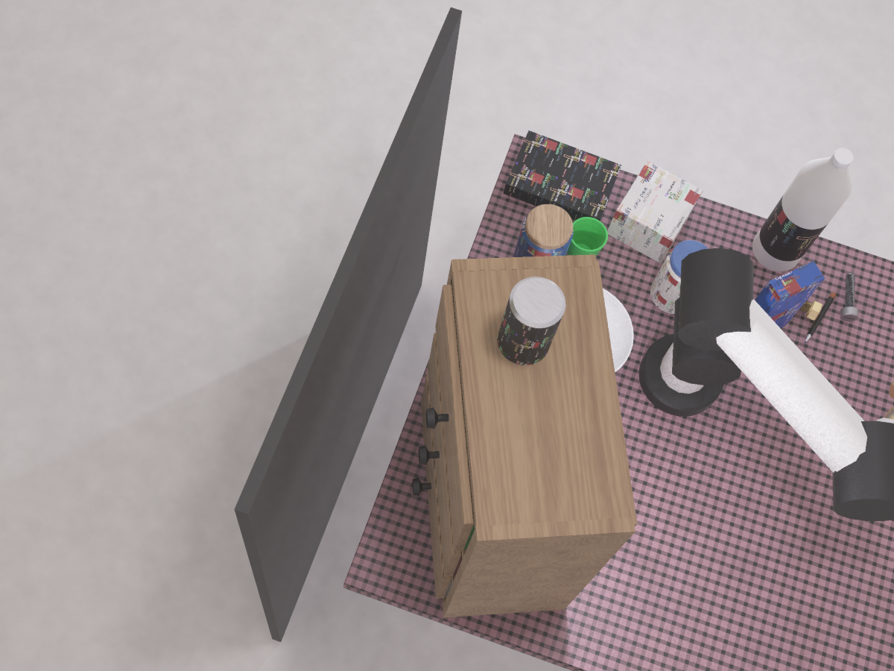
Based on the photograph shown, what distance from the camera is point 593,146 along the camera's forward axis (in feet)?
10.139

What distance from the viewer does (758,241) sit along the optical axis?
210.6 cm

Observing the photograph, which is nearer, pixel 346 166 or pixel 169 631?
pixel 169 631

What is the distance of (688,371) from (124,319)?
1470mm

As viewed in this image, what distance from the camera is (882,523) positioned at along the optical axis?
194.6 centimetres

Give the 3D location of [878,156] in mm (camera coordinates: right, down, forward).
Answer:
(1140, -473, 3154)

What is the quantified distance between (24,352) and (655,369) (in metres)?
1.514

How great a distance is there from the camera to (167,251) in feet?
9.406

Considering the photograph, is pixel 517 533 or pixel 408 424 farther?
pixel 408 424

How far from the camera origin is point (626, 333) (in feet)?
6.566

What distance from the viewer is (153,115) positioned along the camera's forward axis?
301.6 centimetres

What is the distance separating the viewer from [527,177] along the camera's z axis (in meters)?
2.114

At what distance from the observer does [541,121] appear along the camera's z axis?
3107 mm

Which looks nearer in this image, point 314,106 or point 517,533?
point 517,533

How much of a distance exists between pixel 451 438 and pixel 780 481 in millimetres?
714

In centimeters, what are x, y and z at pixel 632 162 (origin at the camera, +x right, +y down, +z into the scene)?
(47.8, -44.5, 308.0)

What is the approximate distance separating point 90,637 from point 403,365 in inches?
35.66
